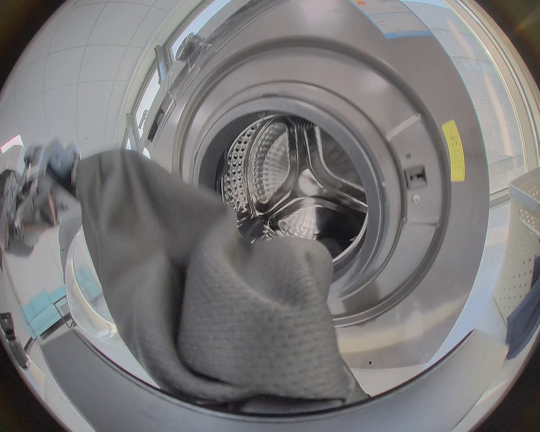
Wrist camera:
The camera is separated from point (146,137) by 0.28 meters.
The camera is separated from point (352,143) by 0.12 meters.
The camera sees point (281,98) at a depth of 0.13 meters.
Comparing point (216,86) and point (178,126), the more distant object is point (178,126).
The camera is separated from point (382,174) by 0.12 meters.
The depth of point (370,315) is 0.17 meters.
